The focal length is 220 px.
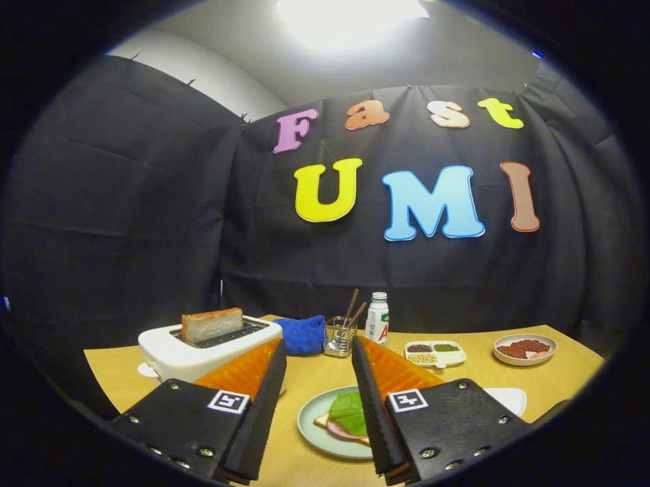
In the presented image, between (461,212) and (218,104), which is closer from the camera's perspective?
(461,212)

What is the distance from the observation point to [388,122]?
0.81 meters

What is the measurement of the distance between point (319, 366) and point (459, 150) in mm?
930

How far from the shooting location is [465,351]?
0.44m

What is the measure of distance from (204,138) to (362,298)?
46.15 inches

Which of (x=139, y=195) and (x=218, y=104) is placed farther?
(x=218, y=104)

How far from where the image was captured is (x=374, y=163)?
810 mm

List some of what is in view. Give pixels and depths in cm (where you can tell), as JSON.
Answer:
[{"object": "leafy greens", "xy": [350, 412], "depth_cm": 23.2}, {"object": "white bottle", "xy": [378, 318], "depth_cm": 47.9}, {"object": "pale green plate", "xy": [316, 423]}, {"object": "white tray", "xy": [509, 398]}, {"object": "blue cloth", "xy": [302, 334], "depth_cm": 53.3}, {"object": "white toaster", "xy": [191, 352], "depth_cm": 18.4}]

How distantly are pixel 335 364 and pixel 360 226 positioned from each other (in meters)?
0.53

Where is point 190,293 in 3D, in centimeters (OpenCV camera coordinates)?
(-64.9, 27.2, 90.5)

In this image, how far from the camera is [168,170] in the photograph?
0.78 m

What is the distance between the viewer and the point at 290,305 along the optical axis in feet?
2.81

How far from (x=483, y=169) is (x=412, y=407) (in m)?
0.87

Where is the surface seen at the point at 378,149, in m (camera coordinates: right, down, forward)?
(0.216, -0.444, 0.814)

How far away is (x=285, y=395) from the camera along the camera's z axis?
0.31m

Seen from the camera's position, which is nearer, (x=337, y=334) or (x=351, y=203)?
(x=337, y=334)

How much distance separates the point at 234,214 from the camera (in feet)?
3.46

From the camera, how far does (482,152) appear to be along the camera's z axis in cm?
61.4
